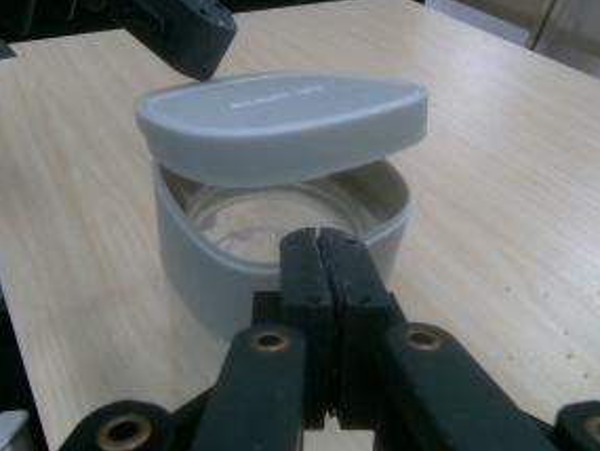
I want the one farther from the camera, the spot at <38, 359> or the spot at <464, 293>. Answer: The spot at <464, 293>.
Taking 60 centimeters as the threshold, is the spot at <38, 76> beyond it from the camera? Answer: Nope.
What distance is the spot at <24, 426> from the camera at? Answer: Approximately 24.7 centimeters.
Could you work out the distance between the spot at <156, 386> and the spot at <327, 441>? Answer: Approximately 7.6 centimeters.
